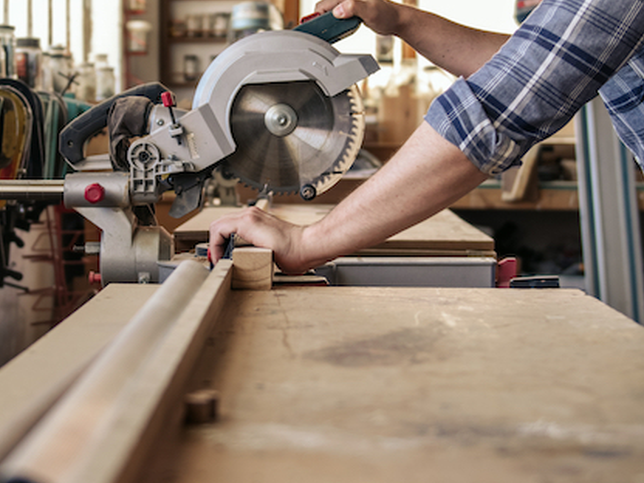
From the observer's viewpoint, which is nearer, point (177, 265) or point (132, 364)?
point (132, 364)

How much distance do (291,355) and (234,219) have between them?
415 millimetres

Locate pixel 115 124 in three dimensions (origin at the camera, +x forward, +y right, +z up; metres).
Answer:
(1.44, -0.30, 0.17)

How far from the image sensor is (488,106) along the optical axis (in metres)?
1.17

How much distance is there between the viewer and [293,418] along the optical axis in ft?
2.75

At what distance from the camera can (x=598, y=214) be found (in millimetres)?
3004

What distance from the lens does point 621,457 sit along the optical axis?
0.76 metres

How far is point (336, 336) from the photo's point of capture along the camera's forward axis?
112 cm

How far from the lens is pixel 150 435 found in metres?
0.71

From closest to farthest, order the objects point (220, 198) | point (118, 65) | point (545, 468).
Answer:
point (545, 468)
point (220, 198)
point (118, 65)

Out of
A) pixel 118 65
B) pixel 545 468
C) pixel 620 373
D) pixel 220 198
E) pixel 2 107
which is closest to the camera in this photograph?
pixel 545 468

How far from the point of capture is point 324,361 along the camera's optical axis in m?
1.02

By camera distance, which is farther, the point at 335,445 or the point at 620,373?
the point at 620,373

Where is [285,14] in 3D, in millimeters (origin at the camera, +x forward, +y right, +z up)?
(5513, -199, 1239)

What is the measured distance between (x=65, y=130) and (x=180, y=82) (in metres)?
3.91

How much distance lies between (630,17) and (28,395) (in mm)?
751

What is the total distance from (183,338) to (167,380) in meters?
0.14

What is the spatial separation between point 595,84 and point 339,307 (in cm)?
40

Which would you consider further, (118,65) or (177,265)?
(118,65)

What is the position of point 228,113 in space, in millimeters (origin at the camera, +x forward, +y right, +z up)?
(1427, -133, 180)

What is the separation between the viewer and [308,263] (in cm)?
136

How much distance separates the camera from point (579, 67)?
1139 mm

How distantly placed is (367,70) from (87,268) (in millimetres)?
2190
